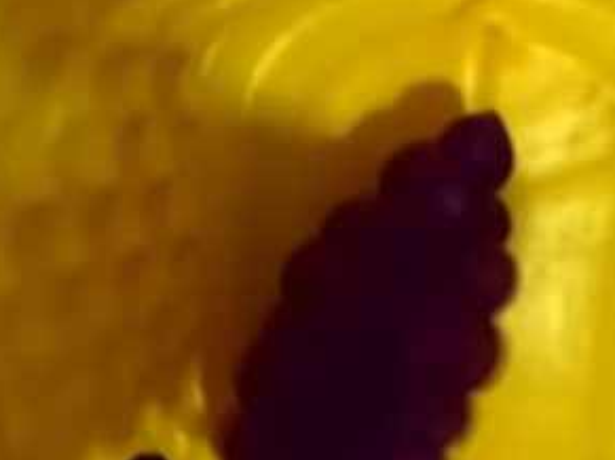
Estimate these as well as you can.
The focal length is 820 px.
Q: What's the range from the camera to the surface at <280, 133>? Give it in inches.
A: I'd estimate 8.6 in.
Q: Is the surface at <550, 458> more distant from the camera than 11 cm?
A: yes
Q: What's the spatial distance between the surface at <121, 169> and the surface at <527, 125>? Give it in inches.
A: Straight line: 4.2 in.
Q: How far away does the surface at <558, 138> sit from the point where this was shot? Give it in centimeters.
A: The camera is 21.0 cm from the surface at <558, 138>.
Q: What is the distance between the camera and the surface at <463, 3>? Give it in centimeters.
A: About 20.5 cm from the camera.
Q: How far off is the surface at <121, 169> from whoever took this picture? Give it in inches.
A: About 6.8 in from the camera.
